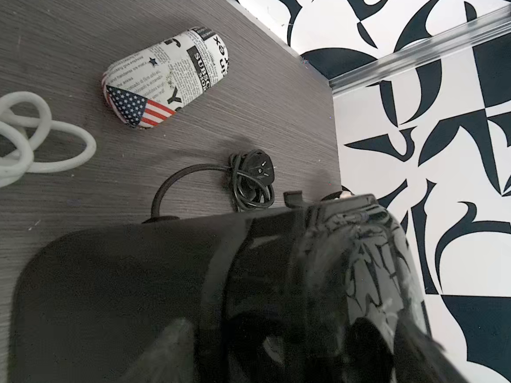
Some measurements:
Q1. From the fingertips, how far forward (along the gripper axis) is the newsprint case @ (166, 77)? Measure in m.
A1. 0.229 meters

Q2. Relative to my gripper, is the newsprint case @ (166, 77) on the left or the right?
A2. Left

